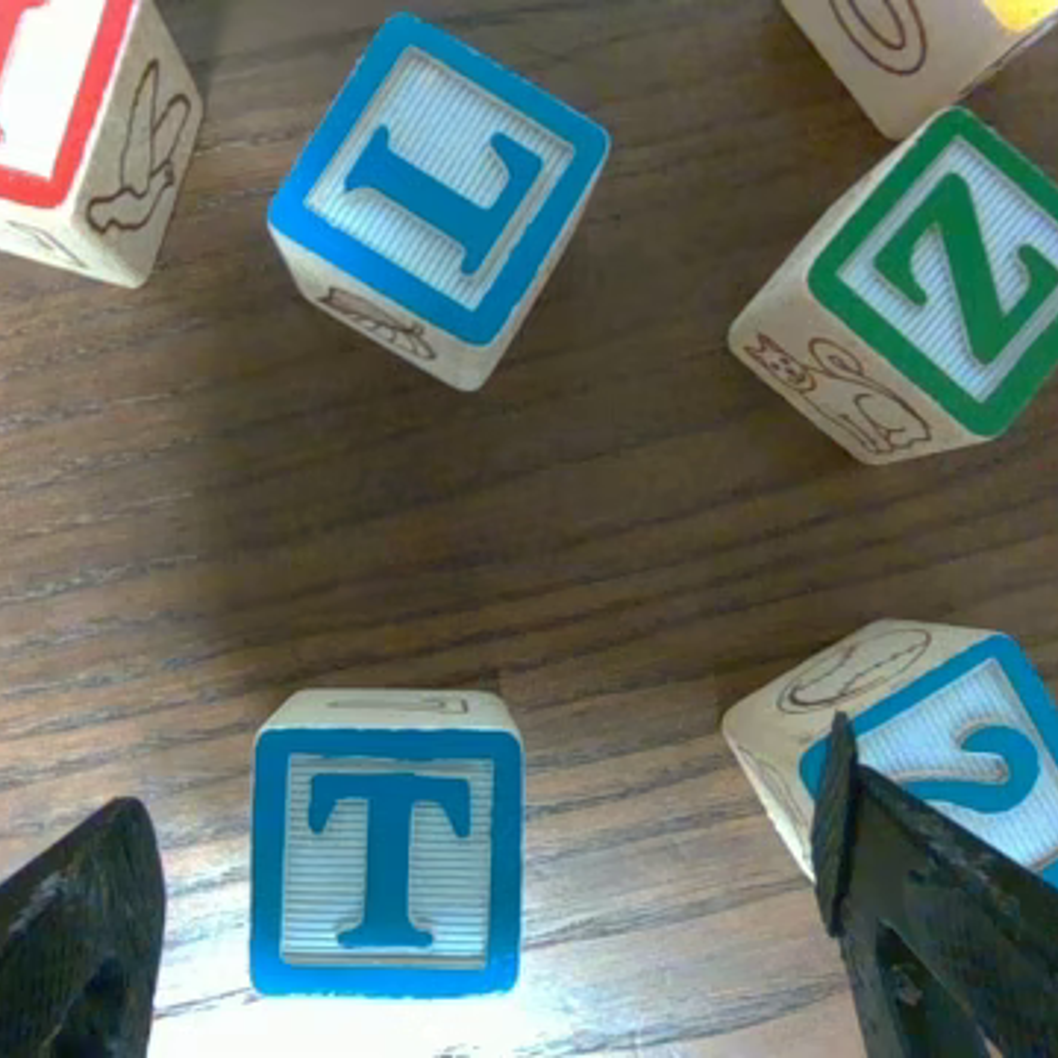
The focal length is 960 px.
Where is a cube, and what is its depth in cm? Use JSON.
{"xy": [430, 201], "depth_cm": 10.7}
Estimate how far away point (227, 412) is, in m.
0.14
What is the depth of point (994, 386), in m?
0.11
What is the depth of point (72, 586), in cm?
13.4
